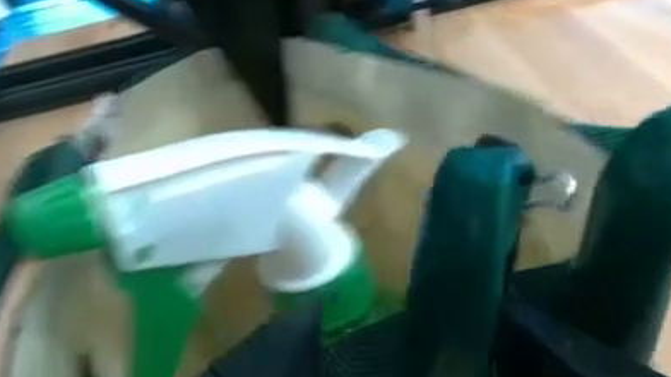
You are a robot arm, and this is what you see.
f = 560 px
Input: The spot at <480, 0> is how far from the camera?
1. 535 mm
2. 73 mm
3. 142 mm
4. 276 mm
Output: 1.
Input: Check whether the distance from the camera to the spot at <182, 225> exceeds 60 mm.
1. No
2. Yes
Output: 2.
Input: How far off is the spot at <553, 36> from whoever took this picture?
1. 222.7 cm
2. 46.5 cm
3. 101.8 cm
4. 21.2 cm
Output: 2.
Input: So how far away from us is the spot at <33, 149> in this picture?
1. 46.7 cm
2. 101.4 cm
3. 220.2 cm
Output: 1.
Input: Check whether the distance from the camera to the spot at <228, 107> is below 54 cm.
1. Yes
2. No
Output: 1.
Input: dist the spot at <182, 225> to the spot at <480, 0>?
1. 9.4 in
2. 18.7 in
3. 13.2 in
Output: 2.
